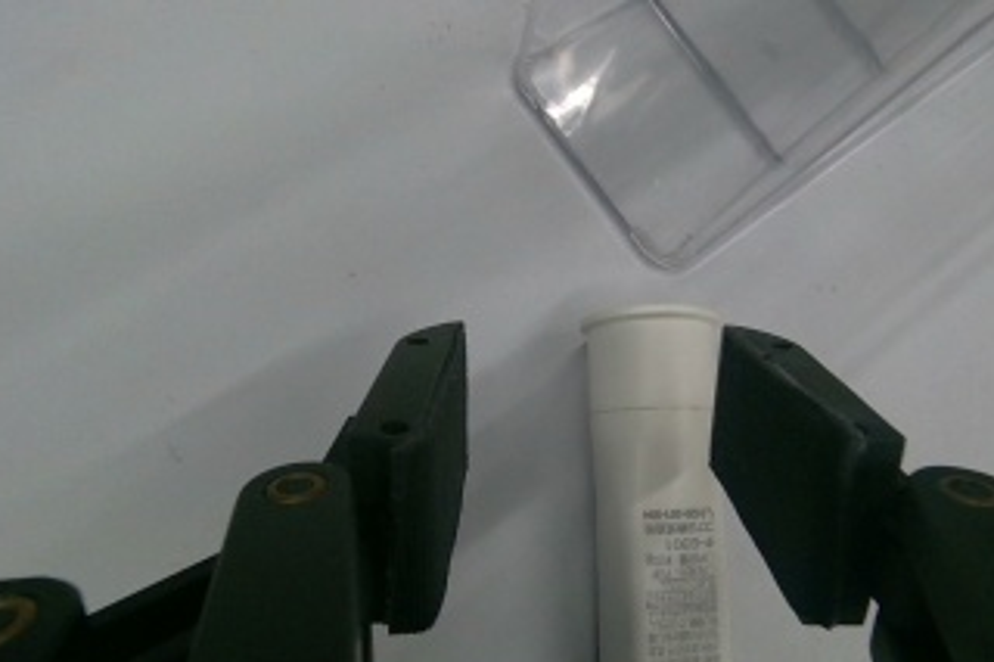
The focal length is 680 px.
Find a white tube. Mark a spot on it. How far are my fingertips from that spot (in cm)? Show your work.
Where the fingertips would meet: pixel (606, 385), depth ~ 11.2 cm
White tube: pixel (653, 343), depth ~ 13.6 cm
Forward = object depth - fingertip depth = 13.6 - 11.2 = 2.4 cm
Right of the fingertips ~ 1.2 cm
Down from the fingertips ~ -0.8 cm
Total distance = sqrt(forward**2 + right**2 + down**2) = sqrt(2.4**2 + 1.2**2 + (-0.8)**2) = 2.8 cm
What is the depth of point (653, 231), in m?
0.150
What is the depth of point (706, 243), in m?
0.152
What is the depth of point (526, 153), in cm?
14.8
